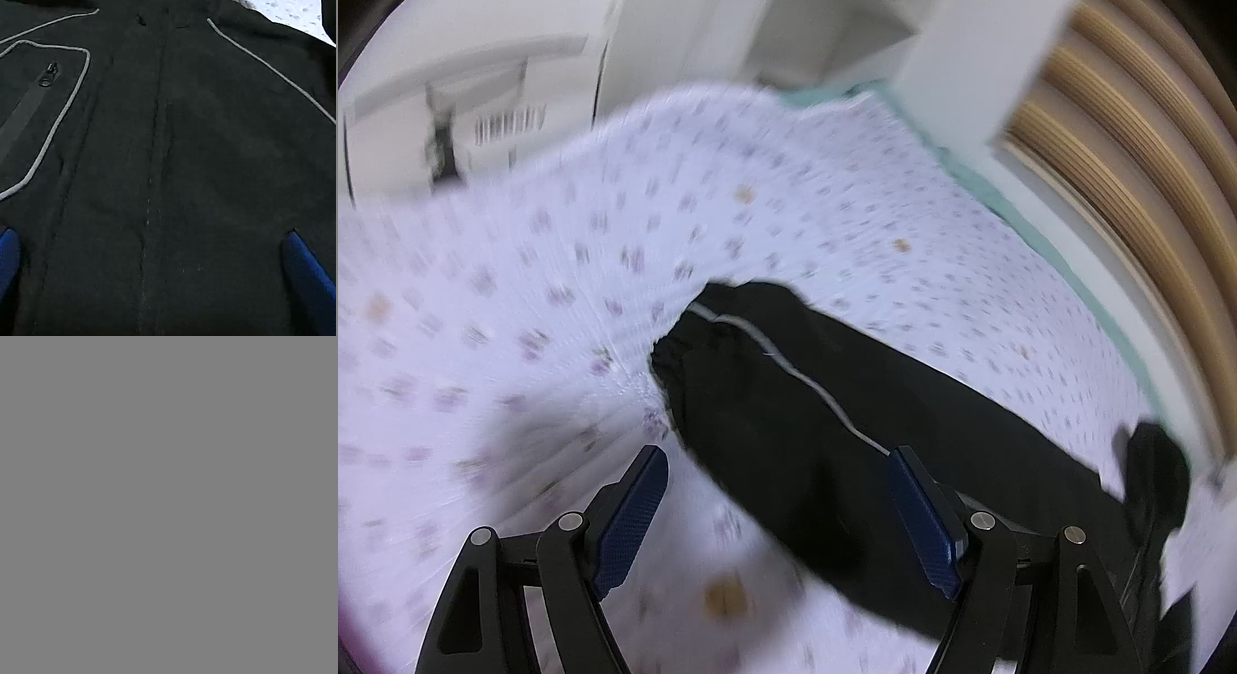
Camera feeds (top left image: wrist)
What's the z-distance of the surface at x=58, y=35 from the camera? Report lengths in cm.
Somewhere near 24.3 centimetres.

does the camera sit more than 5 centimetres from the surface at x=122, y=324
yes

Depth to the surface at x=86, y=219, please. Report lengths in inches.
About 5.2 inches.

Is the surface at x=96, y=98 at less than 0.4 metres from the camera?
yes

